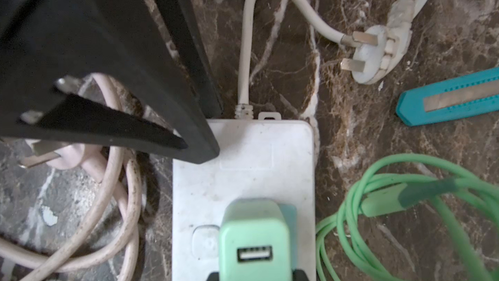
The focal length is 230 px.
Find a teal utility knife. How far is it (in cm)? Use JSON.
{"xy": [493, 88], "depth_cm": 17.1}
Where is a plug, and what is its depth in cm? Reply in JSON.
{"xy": [254, 244], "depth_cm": 8.0}
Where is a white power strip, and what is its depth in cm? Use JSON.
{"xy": [241, 167], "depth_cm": 12.5}
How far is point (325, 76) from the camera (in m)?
0.165
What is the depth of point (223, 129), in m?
0.125
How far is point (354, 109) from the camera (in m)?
0.167
